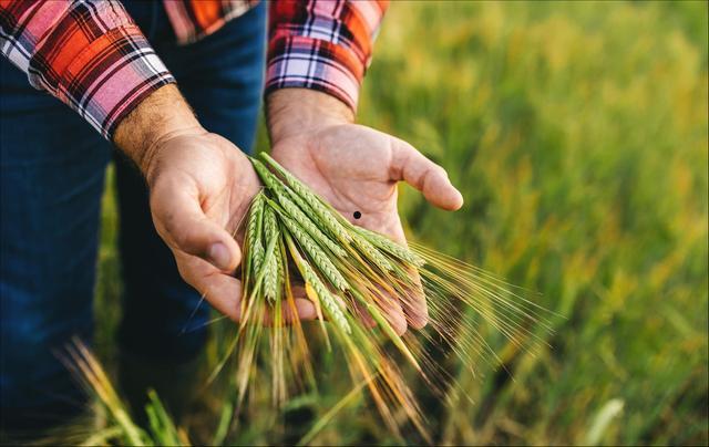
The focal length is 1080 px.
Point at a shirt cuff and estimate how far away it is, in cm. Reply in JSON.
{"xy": [110, 78], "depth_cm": 82.9}
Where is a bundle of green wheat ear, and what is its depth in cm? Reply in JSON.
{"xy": [358, 299], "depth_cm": 81.5}
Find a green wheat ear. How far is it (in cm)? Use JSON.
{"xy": [273, 257], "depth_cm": 80.2}
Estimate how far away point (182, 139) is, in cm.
81.3
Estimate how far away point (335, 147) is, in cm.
90.3
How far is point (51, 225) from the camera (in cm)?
98.7
